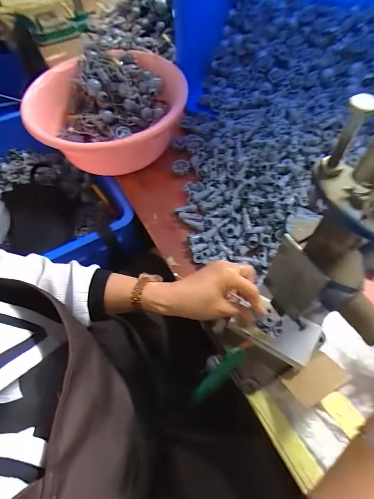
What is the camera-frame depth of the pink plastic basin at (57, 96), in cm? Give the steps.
Edge pixels: (20, 109), (184, 109)
Actual span across the line of sight ≈ 35.6 cm
Span in pixels = 184 - 20 = 164 px
Focal length ≈ 290 px
Depth = focal length · actual span / span in pixels = 290 · 35.6 / 164 = 63.0 cm
